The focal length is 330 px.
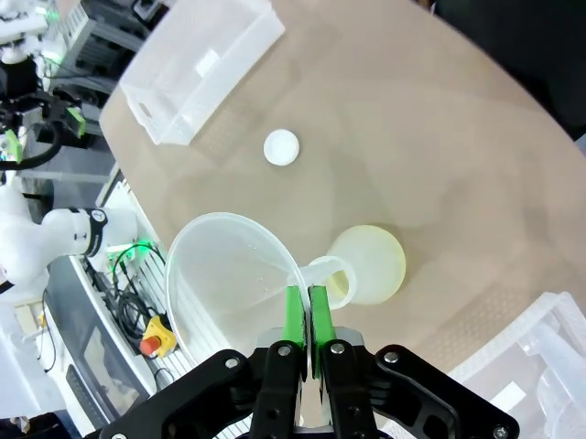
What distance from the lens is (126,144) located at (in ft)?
2.128

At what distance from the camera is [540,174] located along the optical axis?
33.6cm

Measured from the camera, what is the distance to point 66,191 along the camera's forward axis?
2.273 m

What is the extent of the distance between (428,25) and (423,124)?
15.9cm

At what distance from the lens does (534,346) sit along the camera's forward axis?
0.335m

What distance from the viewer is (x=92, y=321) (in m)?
0.840

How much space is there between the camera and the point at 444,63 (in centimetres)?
38.5

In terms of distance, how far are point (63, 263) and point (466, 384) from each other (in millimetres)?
1137

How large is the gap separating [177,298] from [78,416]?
4.300ft

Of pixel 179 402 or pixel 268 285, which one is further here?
pixel 268 285

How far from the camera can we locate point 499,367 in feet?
1.163

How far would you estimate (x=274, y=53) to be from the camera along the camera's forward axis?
494 mm

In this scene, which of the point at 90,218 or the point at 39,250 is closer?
the point at 39,250

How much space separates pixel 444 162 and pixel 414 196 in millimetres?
60

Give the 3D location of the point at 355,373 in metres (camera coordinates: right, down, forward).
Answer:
(0.019, 0.045, 0.092)

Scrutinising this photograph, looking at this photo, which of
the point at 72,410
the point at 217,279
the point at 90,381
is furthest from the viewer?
the point at 72,410

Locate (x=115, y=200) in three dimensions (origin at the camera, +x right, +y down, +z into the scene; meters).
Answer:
(-0.496, -0.068, 0.834)

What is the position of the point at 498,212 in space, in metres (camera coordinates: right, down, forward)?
(0.258, -0.016, 0.362)

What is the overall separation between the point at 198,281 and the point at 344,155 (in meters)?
0.321

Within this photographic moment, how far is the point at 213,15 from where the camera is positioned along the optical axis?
54.9 centimetres

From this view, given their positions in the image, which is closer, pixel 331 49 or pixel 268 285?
pixel 268 285

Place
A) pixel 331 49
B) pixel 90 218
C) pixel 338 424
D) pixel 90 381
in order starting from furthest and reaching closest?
pixel 90 381
pixel 90 218
pixel 331 49
pixel 338 424

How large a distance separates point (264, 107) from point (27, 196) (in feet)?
9.972
